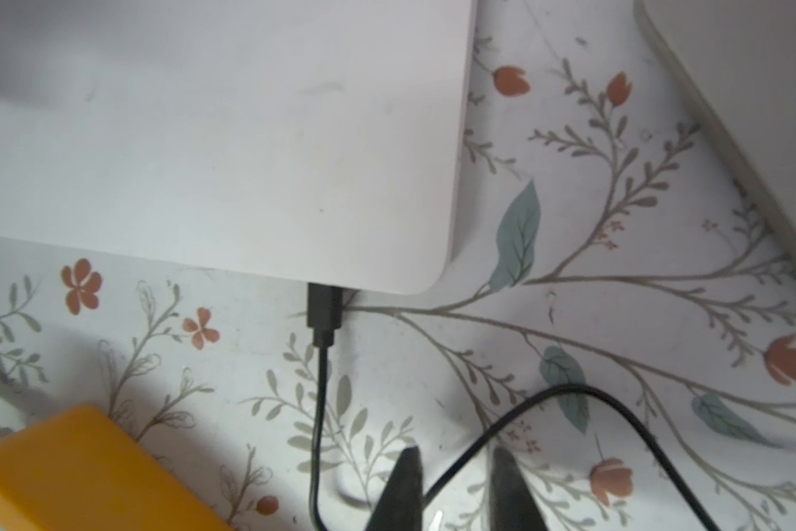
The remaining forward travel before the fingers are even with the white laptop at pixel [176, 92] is 1.9 in.
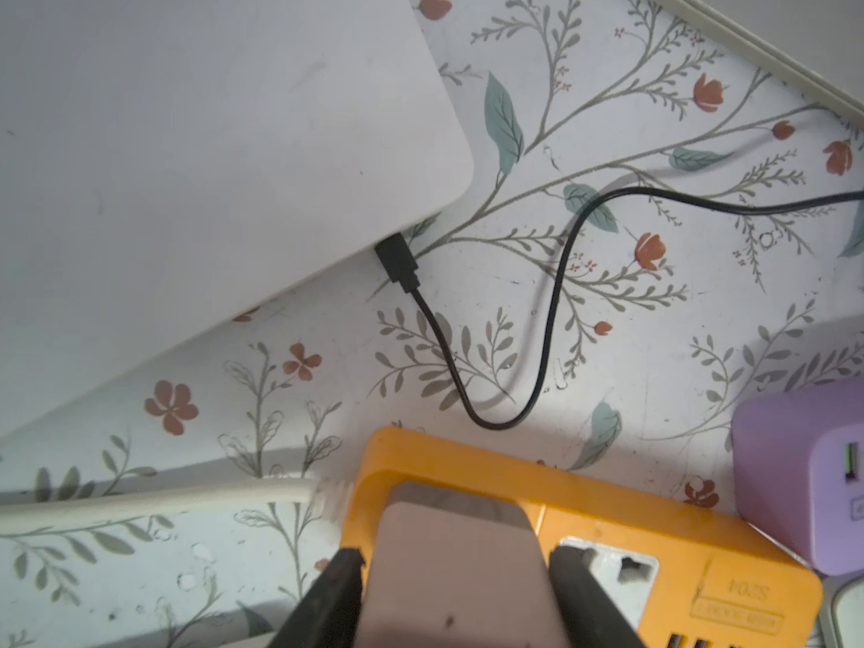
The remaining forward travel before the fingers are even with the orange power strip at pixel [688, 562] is 0.7 in.
